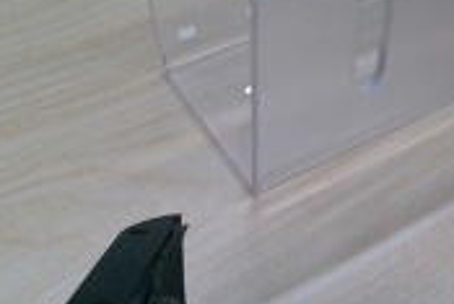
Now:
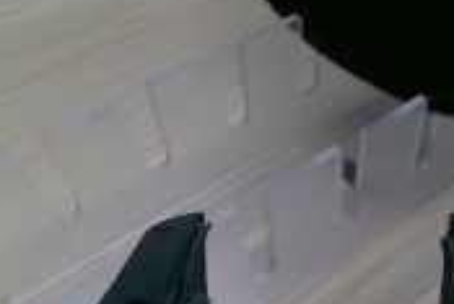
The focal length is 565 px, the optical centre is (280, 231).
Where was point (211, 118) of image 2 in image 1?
out of view
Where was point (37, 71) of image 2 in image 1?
out of view
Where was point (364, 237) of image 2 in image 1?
out of view
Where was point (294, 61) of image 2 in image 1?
out of view
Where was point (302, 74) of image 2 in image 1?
out of view
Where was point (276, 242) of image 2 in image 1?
out of view
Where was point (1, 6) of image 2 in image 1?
out of view
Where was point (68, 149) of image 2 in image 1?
out of view
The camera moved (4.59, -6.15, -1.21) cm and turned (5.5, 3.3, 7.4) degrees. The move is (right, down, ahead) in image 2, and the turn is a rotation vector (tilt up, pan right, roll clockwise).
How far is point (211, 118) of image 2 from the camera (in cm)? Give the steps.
In image 1: out of view, so can't triangulate
Estimated depth ≈ 22.1 cm
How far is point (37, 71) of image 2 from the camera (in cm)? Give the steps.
In image 1: out of view, so can't triangulate
Estimated depth ≈ 30.9 cm
